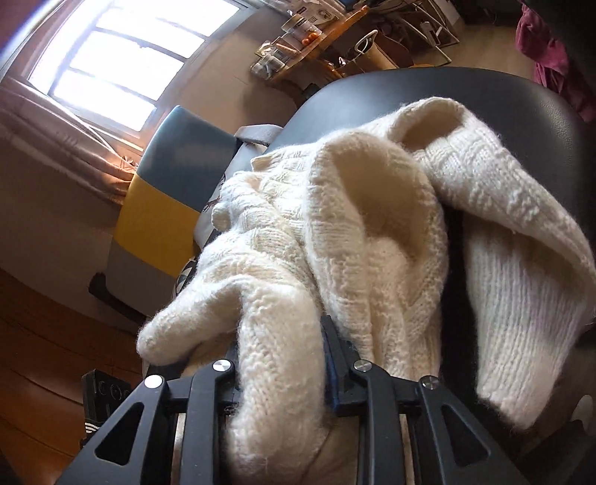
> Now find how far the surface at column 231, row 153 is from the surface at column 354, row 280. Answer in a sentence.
The distance of the surface at column 354, row 280 from the surface at column 231, row 153 is about 89.3 centimeters.
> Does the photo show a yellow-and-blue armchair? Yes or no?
yes
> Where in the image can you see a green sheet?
This photo doesn't show any green sheet.
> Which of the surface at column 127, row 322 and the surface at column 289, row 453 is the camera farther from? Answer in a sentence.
In this photo, of the surface at column 127, row 322 and the surface at column 289, row 453, the more distant one is the surface at column 127, row 322.
